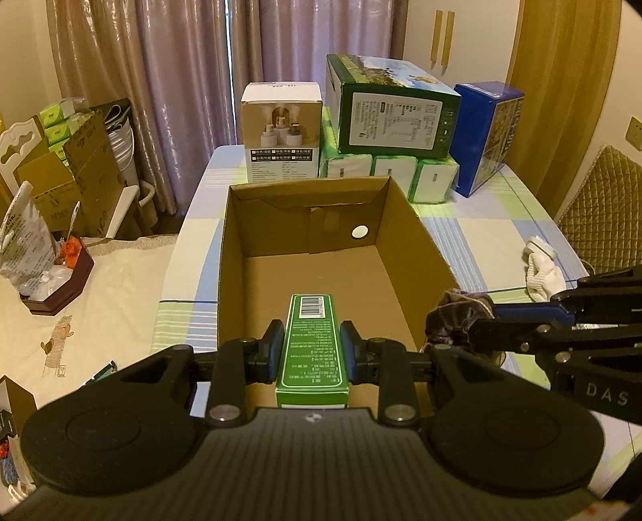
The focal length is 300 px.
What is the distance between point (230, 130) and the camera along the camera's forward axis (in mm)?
1426

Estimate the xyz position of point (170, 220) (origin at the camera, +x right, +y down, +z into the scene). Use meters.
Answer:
(-0.846, -0.198, 1.632)

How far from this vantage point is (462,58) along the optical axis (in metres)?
0.742

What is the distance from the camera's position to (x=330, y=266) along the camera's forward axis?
439 mm

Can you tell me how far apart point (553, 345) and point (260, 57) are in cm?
148.1

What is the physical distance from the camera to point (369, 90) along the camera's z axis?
40.2 cm

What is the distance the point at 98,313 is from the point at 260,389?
0.640 meters

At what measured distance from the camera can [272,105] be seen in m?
0.439

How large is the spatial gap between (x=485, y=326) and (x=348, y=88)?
388 millimetres

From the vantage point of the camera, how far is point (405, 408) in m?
0.061

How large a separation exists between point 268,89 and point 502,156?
596 millimetres

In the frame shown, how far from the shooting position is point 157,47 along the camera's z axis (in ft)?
3.376

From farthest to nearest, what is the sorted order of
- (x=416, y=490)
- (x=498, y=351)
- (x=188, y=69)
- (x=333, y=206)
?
(x=188, y=69) → (x=333, y=206) → (x=498, y=351) → (x=416, y=490)

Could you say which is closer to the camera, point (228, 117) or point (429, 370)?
point (429, 370)

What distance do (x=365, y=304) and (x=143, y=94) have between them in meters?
1.462

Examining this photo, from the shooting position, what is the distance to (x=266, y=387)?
31.1cm

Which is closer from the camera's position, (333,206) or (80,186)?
(333,206)

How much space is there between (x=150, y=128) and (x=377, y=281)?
1446 millimetres

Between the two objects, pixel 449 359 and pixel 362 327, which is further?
pixel 362 327

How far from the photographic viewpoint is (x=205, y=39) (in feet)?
3.486

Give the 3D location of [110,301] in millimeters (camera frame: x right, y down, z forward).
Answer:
(-565, 132, 691)

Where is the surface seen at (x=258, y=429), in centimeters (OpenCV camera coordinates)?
(-1.2, 3.7, 5.5)

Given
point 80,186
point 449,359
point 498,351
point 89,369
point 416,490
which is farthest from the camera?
point 80,186
